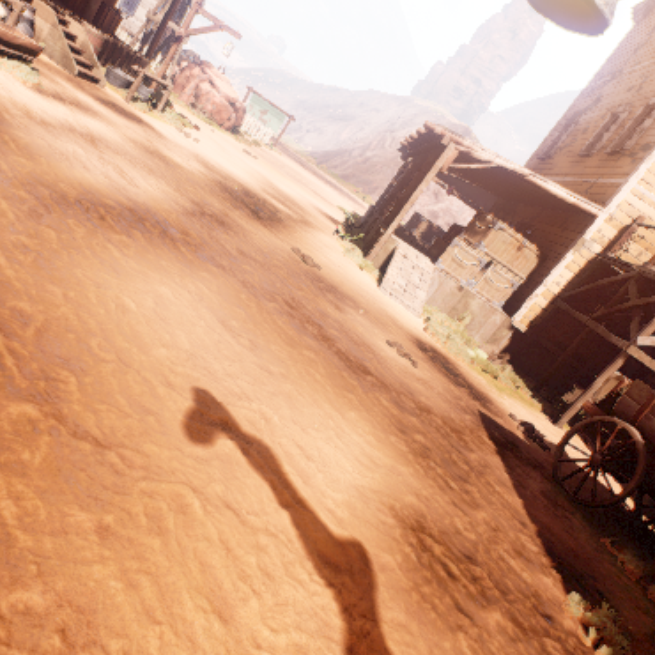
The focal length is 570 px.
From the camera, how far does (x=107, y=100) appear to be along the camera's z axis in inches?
477

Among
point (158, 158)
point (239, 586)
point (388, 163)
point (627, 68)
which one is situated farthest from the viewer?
point (388, 163)

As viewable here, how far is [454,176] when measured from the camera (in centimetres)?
2514

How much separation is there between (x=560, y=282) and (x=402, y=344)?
6.98m

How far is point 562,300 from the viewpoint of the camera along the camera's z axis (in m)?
14.3

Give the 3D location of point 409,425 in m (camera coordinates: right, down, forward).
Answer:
(0.82, 1.02, 6.04)

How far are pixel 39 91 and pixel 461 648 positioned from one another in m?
9.62

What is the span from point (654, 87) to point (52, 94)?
15.2 m

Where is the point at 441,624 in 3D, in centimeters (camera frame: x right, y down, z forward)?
(63, 169, 335)

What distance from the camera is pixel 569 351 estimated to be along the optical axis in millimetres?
12657

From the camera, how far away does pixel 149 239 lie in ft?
19.3

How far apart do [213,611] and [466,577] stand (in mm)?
2266

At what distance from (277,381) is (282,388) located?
8 cm

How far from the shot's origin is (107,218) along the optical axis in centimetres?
559

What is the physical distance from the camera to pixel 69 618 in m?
1.91

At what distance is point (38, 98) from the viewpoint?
820 cm

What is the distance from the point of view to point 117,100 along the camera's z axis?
13.2 meters

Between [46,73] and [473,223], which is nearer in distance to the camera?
[46,73]

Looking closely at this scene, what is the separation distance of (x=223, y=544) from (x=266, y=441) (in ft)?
3.70

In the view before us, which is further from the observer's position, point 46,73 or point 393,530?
point 46,73

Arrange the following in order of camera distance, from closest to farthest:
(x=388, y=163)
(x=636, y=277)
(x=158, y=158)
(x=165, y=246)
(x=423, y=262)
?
(x=165, y=246) < (x=158, y=158) < (x=636, y=277) < (x=423, y=262) < (x=388, y=163)

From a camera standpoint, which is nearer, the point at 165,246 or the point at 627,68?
the point at 165,246

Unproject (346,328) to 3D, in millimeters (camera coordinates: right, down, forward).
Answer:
(217, 7, 7870)
